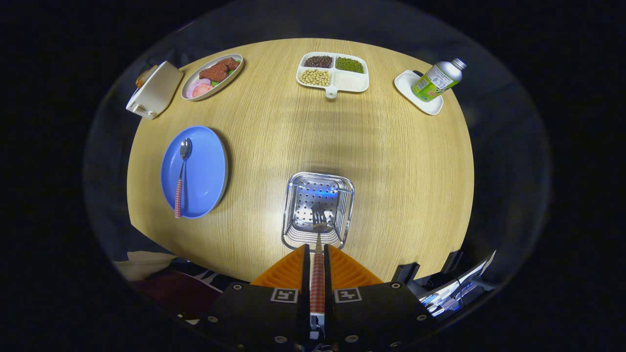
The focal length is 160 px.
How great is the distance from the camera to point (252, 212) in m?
0.251

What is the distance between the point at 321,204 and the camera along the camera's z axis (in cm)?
24.0

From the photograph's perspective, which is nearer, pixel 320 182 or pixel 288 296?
pixel 288 296

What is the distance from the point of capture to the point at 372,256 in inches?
9.56

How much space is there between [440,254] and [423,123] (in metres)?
0.333

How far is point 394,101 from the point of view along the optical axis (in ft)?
0.878

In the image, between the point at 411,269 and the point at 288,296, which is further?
the point at 411,269

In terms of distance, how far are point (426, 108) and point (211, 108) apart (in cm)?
48.1

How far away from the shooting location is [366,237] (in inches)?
9.68

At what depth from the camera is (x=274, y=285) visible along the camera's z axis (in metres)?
0.075

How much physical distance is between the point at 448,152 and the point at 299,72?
0.375 m

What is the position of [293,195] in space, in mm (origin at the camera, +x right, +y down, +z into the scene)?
(-34, 22, 228)

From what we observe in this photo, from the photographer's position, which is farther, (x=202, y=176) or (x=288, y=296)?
(x=202, y=176)

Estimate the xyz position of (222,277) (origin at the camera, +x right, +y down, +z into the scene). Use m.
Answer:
(-0.208, 0.241, 0.247)

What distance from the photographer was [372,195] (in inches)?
9.94

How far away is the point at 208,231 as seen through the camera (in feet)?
0.815

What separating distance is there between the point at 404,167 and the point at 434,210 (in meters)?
0.119

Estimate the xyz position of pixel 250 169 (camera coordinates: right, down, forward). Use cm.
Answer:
(-11.3, -2.6, 25.7)

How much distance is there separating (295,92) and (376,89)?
172mm

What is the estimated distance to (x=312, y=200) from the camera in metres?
0.240

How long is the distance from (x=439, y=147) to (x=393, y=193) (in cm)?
16.8
